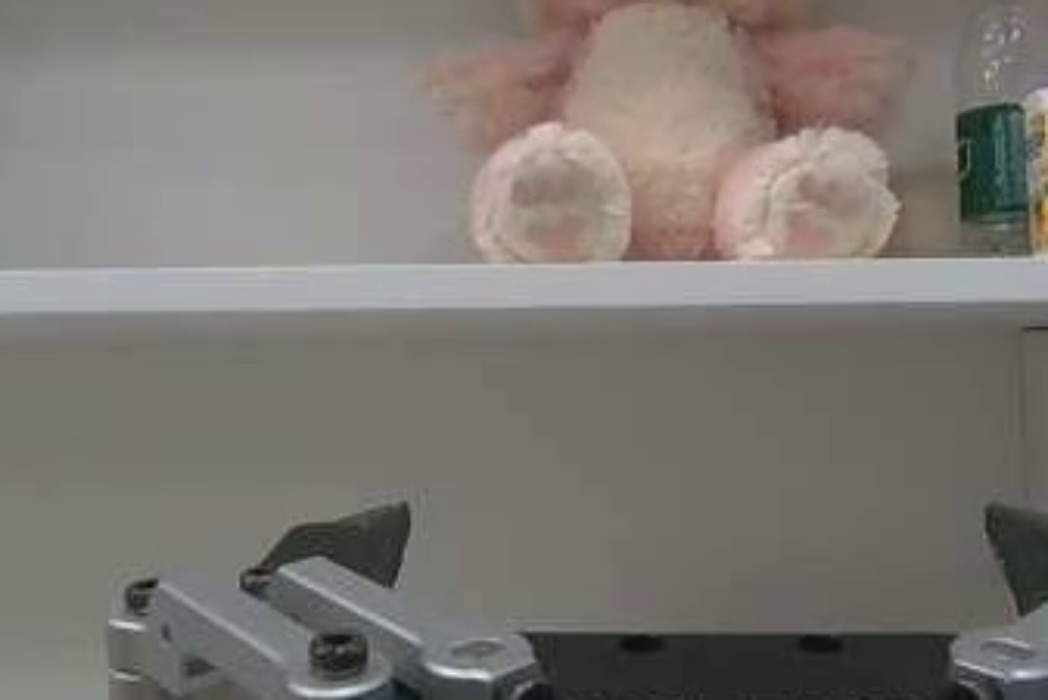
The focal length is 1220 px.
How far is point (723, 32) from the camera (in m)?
0.632
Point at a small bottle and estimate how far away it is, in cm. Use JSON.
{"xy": [1012, 51], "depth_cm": 60.4}
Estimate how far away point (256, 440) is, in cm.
72.6
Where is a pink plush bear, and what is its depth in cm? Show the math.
Pixel: (667, 122)
Edges: (504, 45), (890, 40)
Apparent span = sqrt((890 - 504)**2 + (45 - 40)**2) = 386 px
True span ~ 19.9 cm
Depth = focal length * true span / apparent span = 1220 * 19.9 / 386 = 62.9 cm
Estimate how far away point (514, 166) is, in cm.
51.4
